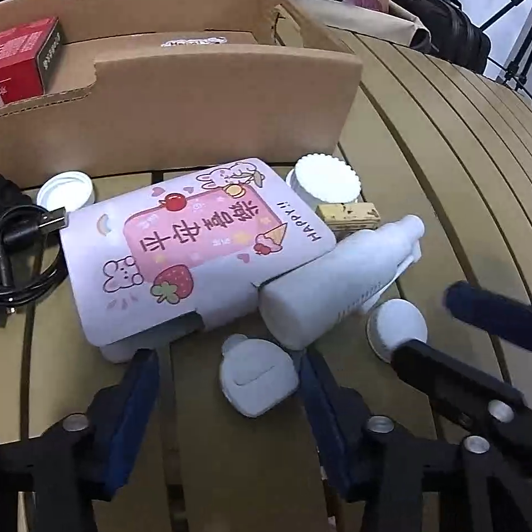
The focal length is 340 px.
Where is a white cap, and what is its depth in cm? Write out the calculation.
Pixel: (257, 381)
Edges: (222, 392), (283, 349)
Size in the image = √((283 − 222)² + (392 − 349)²) = 75 px
Physical size ≈ 2.7 cm
Distance from the camera = focal length × physical size / size in the image = 340 × 2.7 / 75 = 12.2 cm
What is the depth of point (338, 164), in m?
0.173
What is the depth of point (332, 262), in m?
0.129
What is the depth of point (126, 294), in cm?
12.0
